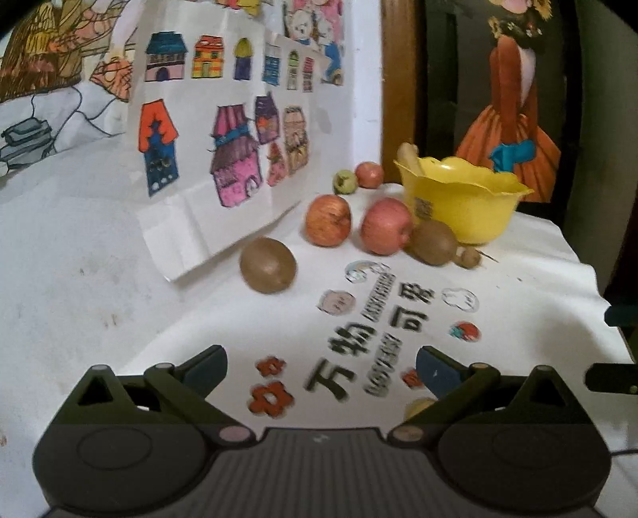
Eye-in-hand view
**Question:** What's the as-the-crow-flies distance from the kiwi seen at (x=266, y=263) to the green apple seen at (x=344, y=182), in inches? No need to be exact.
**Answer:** 14 inches.

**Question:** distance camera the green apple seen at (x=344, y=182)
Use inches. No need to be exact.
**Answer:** 23 inches.

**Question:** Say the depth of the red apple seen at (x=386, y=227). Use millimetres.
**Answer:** 338 millimetres.

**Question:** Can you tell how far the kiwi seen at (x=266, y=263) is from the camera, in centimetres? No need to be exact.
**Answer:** 28 centimetres.

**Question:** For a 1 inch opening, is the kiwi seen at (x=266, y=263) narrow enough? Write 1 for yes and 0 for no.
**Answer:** 0

